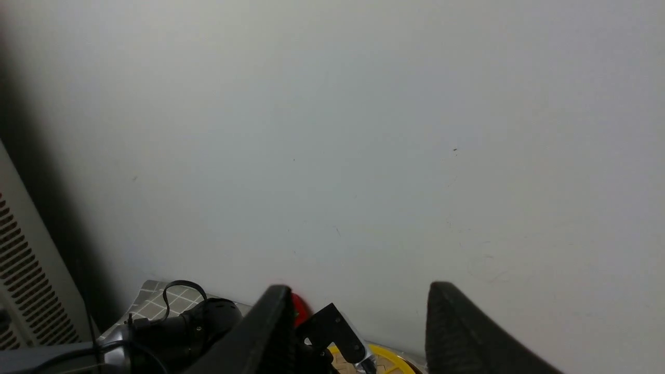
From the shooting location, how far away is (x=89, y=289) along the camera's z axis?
1.410 metres

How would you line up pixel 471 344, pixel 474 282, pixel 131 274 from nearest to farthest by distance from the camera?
pixel 471 344 → pixel 474 282 → pixel 131 274

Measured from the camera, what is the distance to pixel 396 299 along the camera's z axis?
31.08 inches

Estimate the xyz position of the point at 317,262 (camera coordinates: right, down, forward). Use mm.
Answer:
(-46, 119, 840)

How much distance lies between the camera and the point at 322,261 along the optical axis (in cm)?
83.2

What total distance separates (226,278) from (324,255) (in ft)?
1.002

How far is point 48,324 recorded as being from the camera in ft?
3.547

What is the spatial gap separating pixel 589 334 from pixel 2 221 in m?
1.098

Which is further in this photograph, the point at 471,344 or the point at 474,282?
the point at 474,282

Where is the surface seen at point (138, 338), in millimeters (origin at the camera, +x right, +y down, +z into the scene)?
(-192, 135, 446)

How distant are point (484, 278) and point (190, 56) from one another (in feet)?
1.845

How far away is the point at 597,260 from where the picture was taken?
0.577 meters

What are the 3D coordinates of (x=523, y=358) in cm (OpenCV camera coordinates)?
(3.1, 2.8, 8.1)

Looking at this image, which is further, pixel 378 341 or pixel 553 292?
pixel 378 341

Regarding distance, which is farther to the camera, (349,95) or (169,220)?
(169,220)

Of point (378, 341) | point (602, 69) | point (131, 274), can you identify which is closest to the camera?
point (602, 69)

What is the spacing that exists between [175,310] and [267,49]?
0.695m

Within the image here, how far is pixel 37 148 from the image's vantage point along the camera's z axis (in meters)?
1.145

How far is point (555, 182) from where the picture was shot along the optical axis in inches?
21.87

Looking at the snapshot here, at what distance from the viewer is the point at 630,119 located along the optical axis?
1.595ft

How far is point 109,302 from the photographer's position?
4.540 feet

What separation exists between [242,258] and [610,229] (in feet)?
2.157

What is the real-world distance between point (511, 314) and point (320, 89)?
0.421m
